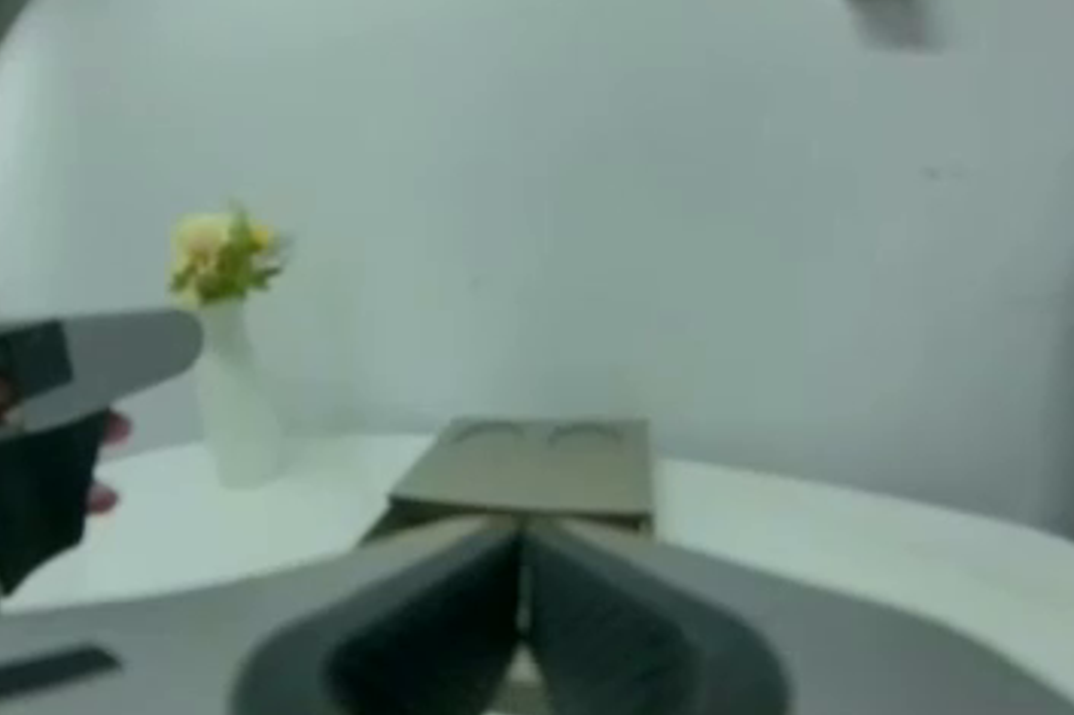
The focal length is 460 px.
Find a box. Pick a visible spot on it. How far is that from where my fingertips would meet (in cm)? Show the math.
Where the fingertips would meet: pixel (495, 515), depth: about 10.7 cm
Box: pixel (527, 470), depth: about 43.9 cm
Forward = object depth - fingertip depth = 43.9 - 10.7 = 33.2 cm
Right of the fingertips: about 1.1 cm
Down from the fingertips: about 11.6 cm
Distance = sqrt(forward^2 + right^2 + down^2) = sqrt(33.2^2 + 1.1^2 + 11.6^2) = 35.2 cm
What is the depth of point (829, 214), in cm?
44.7
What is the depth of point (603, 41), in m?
0.496
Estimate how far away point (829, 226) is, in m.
0.448
